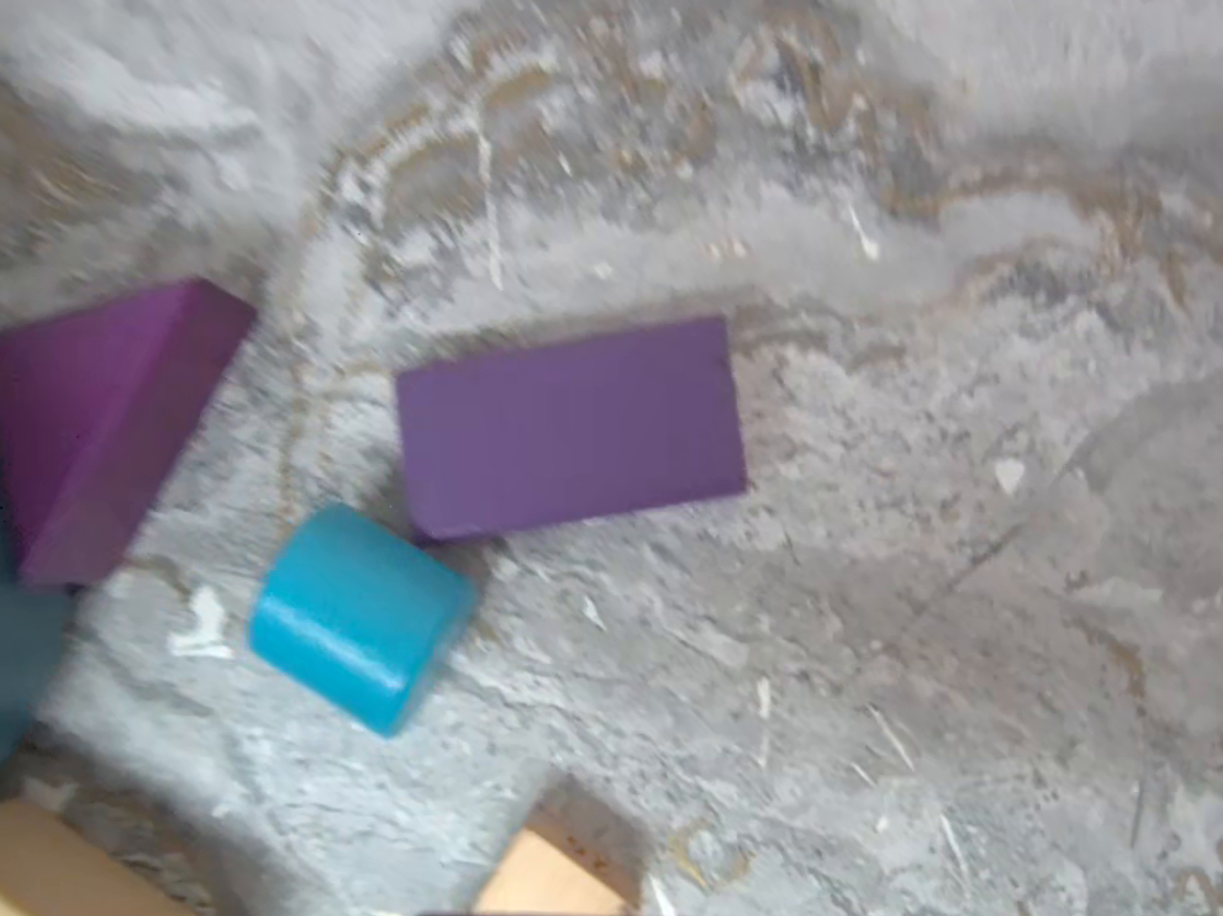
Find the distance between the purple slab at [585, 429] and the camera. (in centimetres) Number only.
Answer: 17.2
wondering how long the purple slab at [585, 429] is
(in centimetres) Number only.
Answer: 5.9
